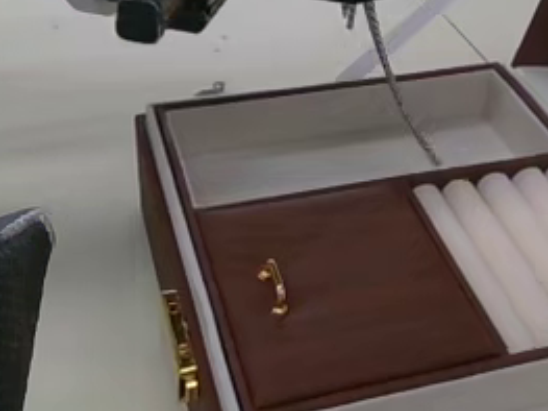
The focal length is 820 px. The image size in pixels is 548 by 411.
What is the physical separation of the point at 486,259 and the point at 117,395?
137mm

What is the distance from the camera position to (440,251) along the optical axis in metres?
0.27

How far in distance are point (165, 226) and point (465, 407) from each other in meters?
0.12

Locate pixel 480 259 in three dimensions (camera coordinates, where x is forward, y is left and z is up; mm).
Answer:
(269, -68, -18)

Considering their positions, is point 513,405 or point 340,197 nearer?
point 513,405

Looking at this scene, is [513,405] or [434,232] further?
[434,232]

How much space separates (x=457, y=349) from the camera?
238 millimetres

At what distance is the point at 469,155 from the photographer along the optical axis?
338 mm

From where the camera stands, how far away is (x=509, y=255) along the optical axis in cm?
27.1

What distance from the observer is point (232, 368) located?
0.23 metres

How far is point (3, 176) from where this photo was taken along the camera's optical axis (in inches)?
14.52

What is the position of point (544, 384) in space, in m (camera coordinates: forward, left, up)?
(0.238, -0.079, -0.052)

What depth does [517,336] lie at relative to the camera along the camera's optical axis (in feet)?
0.81

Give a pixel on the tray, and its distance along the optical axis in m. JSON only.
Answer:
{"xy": [413, 307], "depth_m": 0.249}

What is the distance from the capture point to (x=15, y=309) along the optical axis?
0.09 meters

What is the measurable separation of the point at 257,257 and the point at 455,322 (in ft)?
0.21

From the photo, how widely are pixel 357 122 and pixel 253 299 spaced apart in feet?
0.40
